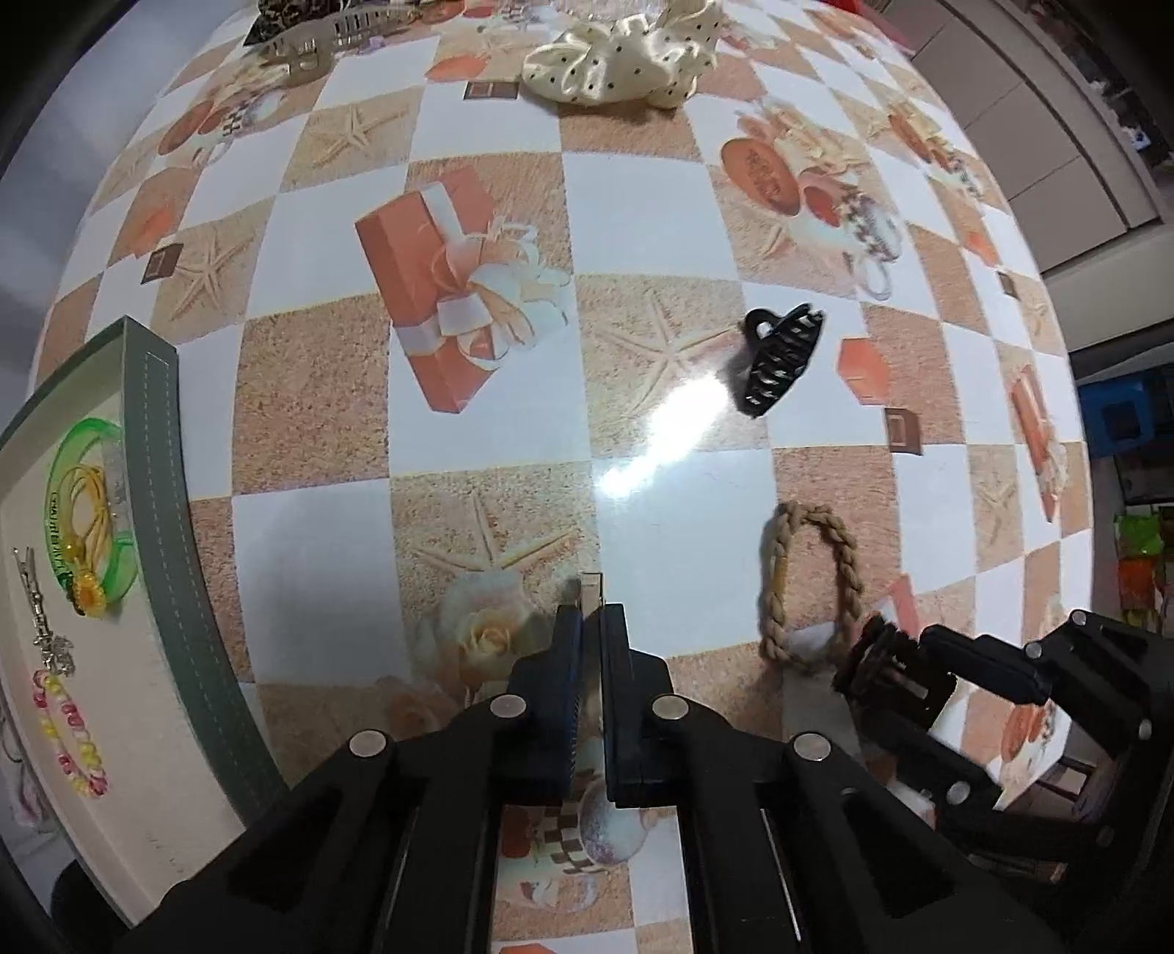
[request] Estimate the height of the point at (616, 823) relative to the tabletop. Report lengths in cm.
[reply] Relative to the tabletop, the height of the point at (616, 823) is 0.0 cm.
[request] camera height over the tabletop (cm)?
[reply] The lens's height over the tabletop is 13.9 cm.
